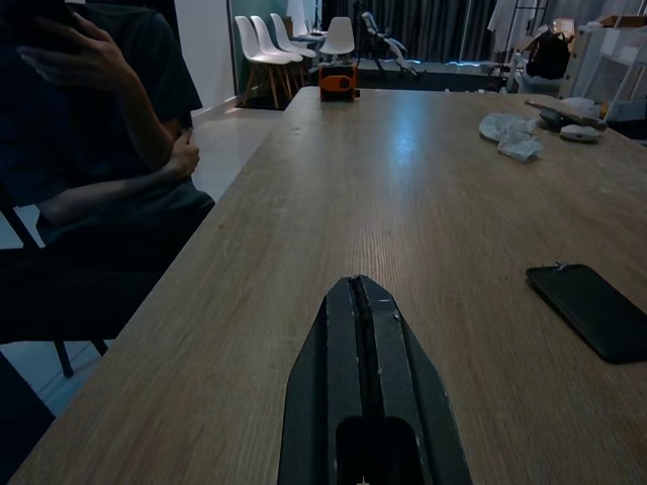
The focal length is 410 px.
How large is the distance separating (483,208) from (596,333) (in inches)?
8.37

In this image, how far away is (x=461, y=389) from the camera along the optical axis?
0.26 meters

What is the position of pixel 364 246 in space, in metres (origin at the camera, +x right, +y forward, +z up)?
(0.037, 0.400, 0.000)

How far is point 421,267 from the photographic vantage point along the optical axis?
367 mm

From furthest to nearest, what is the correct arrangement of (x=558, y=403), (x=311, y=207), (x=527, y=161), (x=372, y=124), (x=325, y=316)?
(x=372, y=124) → (x=527, y=161) → (x=311, y=207) → (x=558, y=403) → (x=325, y=316)

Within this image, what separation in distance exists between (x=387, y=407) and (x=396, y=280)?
11.39 inches

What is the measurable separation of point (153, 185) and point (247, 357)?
657 millimetres

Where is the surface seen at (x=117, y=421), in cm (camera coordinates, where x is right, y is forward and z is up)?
(-11.9, 23.1, -10.0)

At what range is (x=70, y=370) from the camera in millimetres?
1079

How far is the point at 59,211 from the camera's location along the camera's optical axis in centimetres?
77.6

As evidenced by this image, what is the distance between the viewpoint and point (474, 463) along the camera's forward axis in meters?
0.21

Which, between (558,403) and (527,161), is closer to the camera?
(558,403)

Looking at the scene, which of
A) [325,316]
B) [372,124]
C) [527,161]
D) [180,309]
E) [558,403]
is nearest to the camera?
[325,316]

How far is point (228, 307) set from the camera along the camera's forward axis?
31.9cm

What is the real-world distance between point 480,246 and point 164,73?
719 mm

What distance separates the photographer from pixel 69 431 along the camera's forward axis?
225 mm

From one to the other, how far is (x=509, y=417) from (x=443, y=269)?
0.15 metres

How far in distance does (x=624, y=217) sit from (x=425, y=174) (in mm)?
233

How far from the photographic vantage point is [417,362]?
77 mm

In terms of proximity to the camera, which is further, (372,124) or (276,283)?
(372,124)

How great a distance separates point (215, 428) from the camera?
229mm

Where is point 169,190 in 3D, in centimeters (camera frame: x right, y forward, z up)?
(-32.5, 84.5, 11.5)

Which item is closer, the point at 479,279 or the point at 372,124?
the point at 479,279
